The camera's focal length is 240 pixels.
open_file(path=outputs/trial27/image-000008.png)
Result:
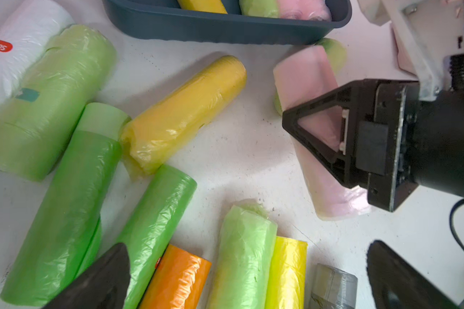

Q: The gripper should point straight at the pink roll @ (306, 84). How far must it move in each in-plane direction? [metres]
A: right 0.050 metres, up 0.022 metres
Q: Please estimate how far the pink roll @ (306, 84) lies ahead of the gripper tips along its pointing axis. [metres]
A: 0.130 metres
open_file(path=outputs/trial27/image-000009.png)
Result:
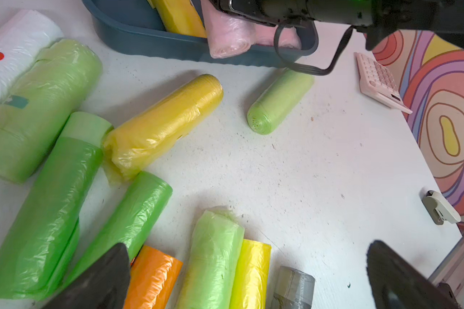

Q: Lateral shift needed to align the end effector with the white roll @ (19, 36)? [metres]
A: left 0.223 metres
